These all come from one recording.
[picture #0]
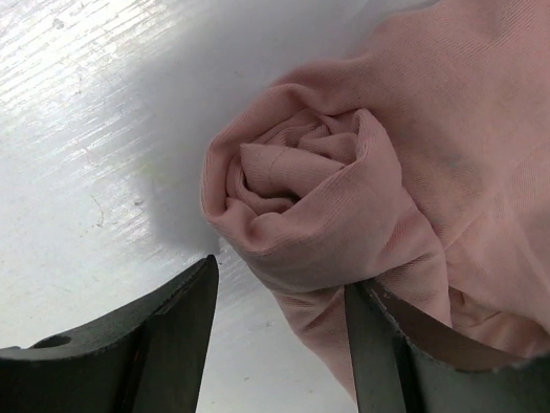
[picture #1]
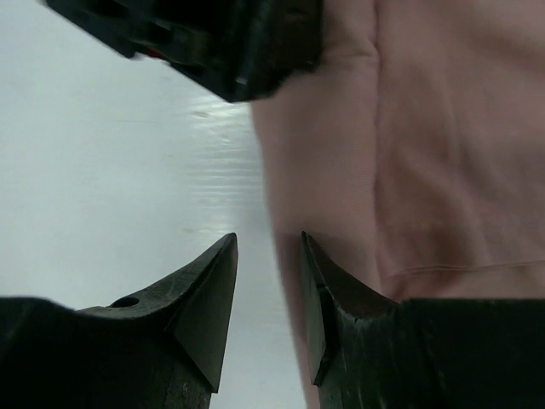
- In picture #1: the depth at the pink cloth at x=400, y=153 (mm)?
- 175 millimeters, roughly.
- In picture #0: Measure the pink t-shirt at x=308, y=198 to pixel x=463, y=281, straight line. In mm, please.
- Roughly 84 millimeters.
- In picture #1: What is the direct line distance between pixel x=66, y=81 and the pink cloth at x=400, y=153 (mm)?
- 224 millimeters or so.
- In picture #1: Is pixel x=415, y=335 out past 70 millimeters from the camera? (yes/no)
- no
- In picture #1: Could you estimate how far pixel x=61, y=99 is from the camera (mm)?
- Estimated at 231 millimeters.
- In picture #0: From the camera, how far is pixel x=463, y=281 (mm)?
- It's roughly 157 millimeters from the lens.
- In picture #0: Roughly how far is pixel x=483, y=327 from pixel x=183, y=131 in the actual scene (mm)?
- Looks like 159 millimeters.
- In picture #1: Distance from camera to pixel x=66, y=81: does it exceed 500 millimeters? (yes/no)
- no
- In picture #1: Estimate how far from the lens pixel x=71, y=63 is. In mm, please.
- Estimated at 224 millimeters.
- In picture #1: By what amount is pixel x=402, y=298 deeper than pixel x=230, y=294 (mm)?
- It's 52 millimeters farther away.
